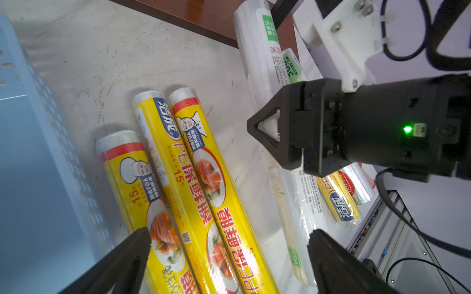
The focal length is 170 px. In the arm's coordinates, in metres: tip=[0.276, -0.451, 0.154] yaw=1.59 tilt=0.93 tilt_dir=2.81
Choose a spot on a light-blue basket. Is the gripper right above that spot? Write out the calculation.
Light-blue basket: at (56, 238)
Going straight down, the gripper lands at: (195, 227)
Gap right in the picture ~ -0.124 m
Gap up in the picture ~ -0.007 m
Picture right, in the arm's axes = (cos(yaw), sin(yaw)) = (cos(1.59), sin(1.59)) = (-0.019, 1.000)
Picture up, in the arm's axes = (-sin(yaw), cos(yaw)) = (-1.000, -0.019)
Move = gap right * picture right + gap up * picture up = -0.124 * (-0.019, 1.000) + (-0.007) * (-1.000, -0.019) = (0.009, -0.124) m
Target = tip + move = (0.276, -0.451) + (0.009, -0.124) = (0.285, -0.575) m
Distance to move = sqrt(0.009**2 + (-0.124)**2) = 0.124 m
Lined up (within 0.02 m)? 0.124 >= 0.02, so no
